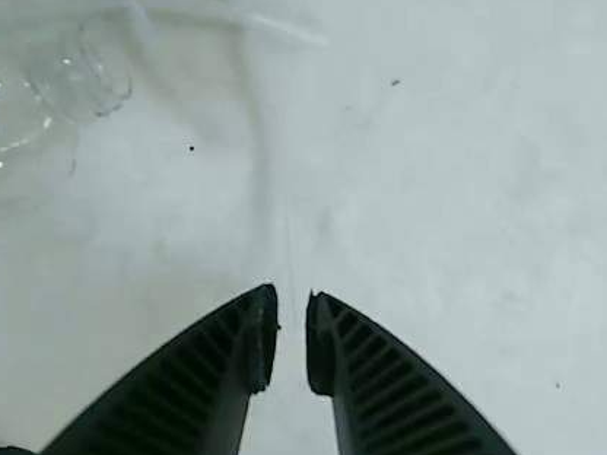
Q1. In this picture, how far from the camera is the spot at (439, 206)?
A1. 7.0 in

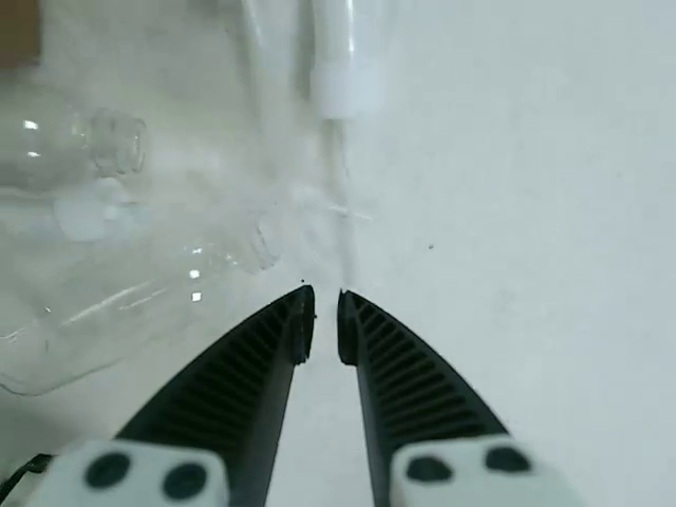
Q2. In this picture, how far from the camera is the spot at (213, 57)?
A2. 6.6 in

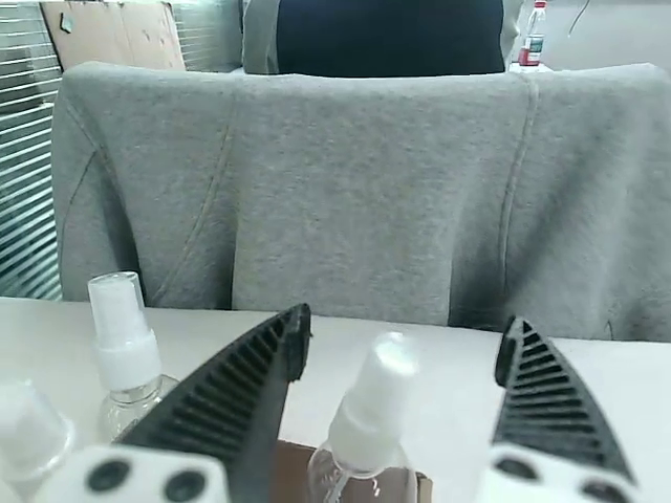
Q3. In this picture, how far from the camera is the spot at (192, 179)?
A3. 15.5 in

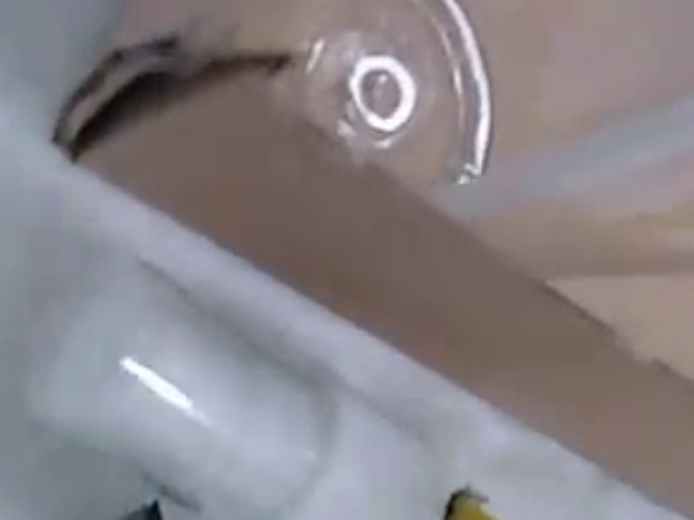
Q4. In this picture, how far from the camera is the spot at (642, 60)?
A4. 6.6 in

